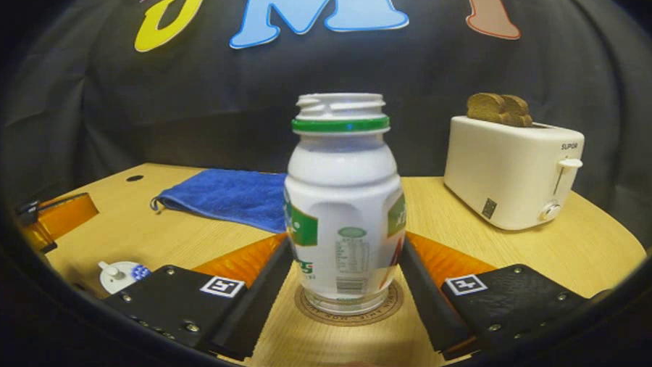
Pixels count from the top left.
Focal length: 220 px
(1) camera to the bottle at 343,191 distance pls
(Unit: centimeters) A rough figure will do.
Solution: 9 cm
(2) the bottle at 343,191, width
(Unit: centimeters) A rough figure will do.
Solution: 6 cm
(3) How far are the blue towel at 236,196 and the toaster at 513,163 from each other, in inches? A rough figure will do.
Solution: 14 in
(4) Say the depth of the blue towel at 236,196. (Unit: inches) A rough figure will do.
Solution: 12 in
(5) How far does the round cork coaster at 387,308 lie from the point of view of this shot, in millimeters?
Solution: 132 mm
